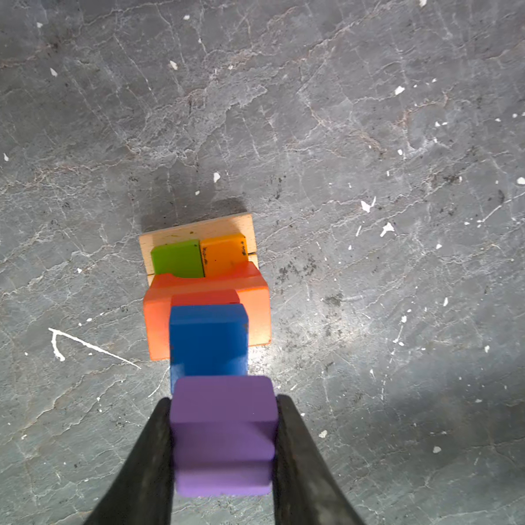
estimated 3D distance, the green block at (x=178, y=259) to the purple cube at (x=224, y=411) (m) = 0.108
the green block at (x=178, y=259) camera depth (m) = 0.179
the purple cube at (x=224, y=411) width estimate (m) = 0.028
